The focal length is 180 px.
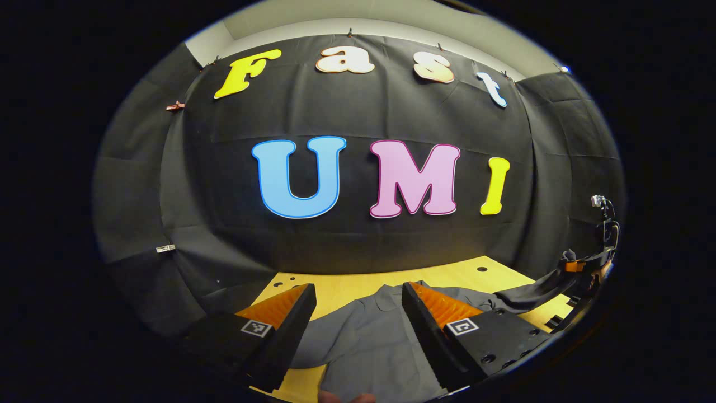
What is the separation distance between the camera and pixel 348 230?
666 mm

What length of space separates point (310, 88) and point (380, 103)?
10.71 inches

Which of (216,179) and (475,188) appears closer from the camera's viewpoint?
(216,179)

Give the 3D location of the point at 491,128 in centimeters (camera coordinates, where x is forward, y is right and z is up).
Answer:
(58.9, 63.5, 41.4)

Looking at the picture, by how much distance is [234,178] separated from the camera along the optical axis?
0.560 m

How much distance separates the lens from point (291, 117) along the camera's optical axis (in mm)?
534

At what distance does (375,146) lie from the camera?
0.586 metres

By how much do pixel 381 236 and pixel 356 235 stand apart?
0.097 m

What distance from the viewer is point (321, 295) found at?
0.594 metres

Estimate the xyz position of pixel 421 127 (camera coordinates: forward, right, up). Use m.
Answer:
(0.580, 0.241, 0.333)

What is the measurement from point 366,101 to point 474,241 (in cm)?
84.8

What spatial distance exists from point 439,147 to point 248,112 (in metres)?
0.751

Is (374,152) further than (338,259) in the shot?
No

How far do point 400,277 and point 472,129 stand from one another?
0.805 meters

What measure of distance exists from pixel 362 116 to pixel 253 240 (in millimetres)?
695

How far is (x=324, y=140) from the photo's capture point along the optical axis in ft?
1.861

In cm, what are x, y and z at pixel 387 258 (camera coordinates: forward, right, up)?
(72.8, 13.2, -25.7)

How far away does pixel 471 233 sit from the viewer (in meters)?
0.709

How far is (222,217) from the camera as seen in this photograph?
0.594 meters

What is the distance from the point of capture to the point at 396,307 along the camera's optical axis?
0.510m
